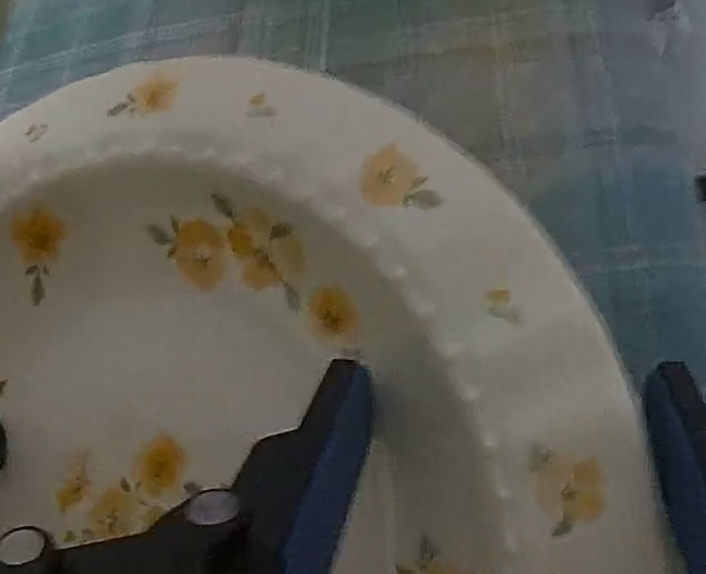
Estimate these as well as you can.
distant one of the point at (665, 132), the point at (108, 63) - The point at (108, 63)
the point at (95, 398) or the point at (205, 553) farther away - The point at (95, 398)
the point at (554, 518) distance from lens - 3.9 inches
